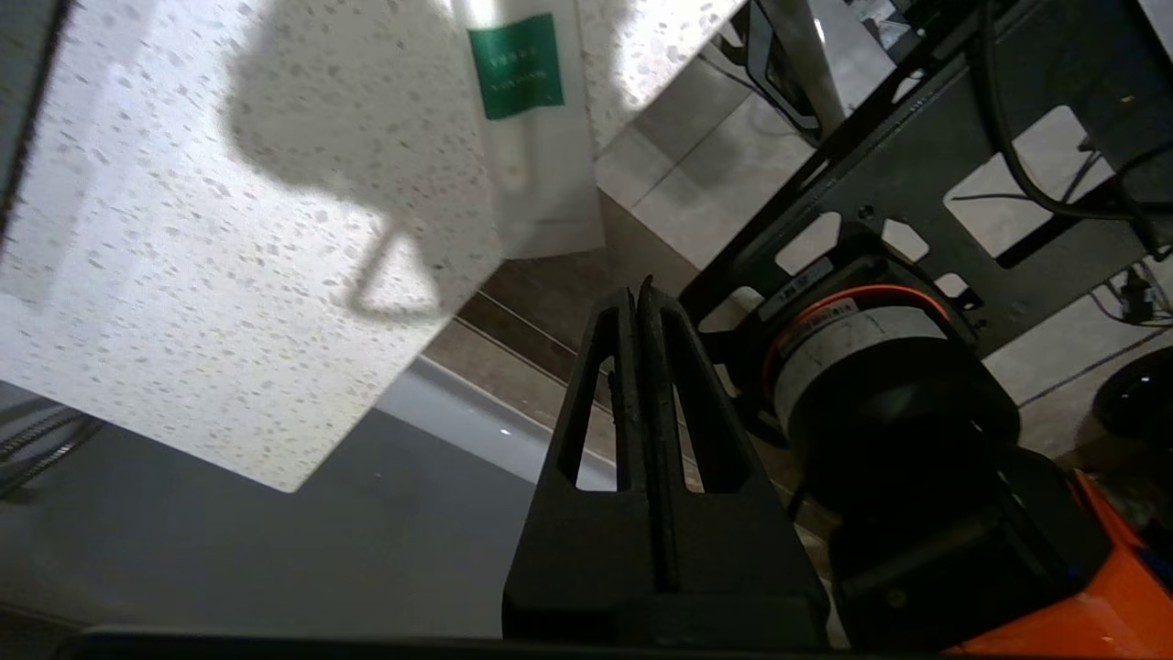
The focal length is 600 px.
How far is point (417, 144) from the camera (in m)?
0.212
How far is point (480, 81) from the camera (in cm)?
18.9
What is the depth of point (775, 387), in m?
0.275
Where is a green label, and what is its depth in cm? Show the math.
Pixel: (515, 49)
Endpoints: (477, 76), (557, 59)
Size in pixels = √((557 − 477)² + (76 − 59)²) = 82 px
Real size ≈ 2.6 cm
Depth = focal length × real size / size in pixels = 600 × 2.6 / 82 = 19.0 cm
